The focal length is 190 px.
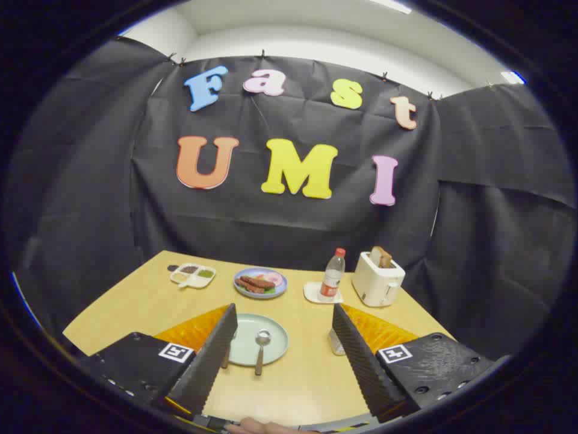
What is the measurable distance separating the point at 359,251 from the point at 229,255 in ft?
2.30

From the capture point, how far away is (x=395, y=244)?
3.213 ft

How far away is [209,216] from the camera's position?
3.096 feet

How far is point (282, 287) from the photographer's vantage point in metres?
0.67

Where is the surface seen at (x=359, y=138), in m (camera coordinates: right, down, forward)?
(0.371, -0.477, 0.905)

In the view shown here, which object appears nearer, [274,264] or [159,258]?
[159,258]

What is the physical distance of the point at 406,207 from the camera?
0.94 m

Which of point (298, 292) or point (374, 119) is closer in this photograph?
point (298, 292)

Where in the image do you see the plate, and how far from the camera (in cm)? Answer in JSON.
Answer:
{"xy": [274, 337], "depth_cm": 41.0}

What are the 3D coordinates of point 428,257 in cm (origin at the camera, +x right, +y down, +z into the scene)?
(86.7, 28.3, 94.8)

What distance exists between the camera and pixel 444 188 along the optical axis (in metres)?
0.86

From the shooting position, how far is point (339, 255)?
0.59 metres

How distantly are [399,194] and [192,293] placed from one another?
43.50 inches

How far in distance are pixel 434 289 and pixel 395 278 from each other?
64.4cm

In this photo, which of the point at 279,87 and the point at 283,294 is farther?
the point at 279,87

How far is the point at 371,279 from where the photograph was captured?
598mm

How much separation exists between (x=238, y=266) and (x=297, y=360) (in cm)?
56.0

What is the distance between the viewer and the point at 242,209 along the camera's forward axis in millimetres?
950
